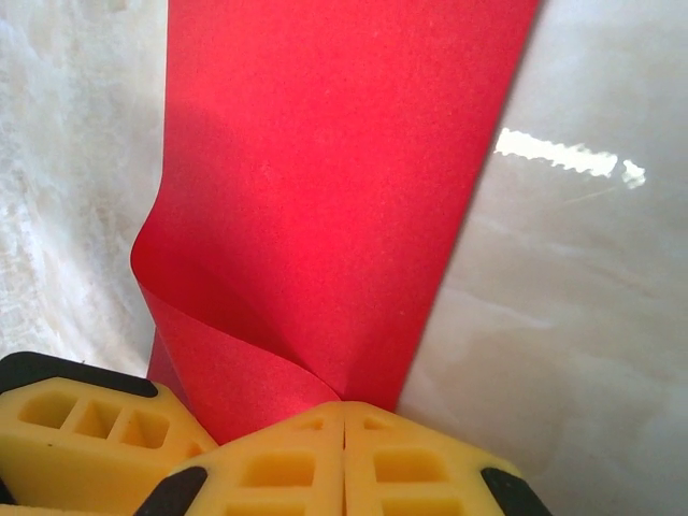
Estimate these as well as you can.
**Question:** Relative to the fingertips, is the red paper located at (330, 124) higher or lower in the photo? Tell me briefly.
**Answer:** The red paper located at (330, 124) is higher in the photo.

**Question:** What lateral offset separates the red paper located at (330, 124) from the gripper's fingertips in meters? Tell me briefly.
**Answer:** Roughly 0.003 m left.

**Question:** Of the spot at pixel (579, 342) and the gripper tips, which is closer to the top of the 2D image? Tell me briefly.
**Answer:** The spot at pixel (579, 342) is nearer the top of the 2D image than the gripper tips.

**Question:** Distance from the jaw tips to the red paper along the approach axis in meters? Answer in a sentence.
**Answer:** That'd be 0.018 m.

